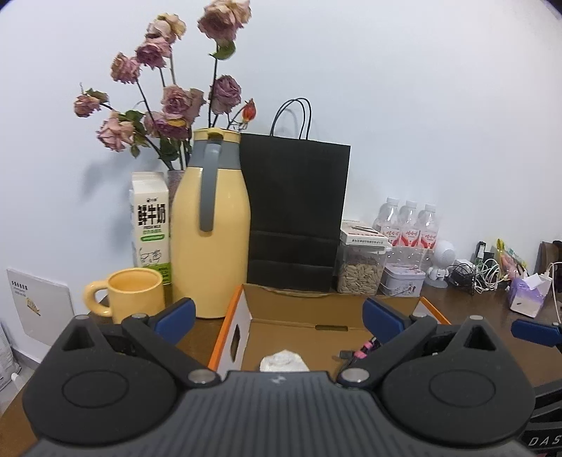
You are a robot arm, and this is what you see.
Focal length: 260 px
brown wooden tabletop (x, y) = [468, 300]
depth at the yellow thermos jug (cm) = 37.6
camera range to the spot at pixel [194, 245] (cm) = 39.0
estimated depth of the black paper bag (cm) = 54.2
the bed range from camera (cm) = not found
the spot at pixel [227, 57] depth from viewpoint (cm) = 32.5
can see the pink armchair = no
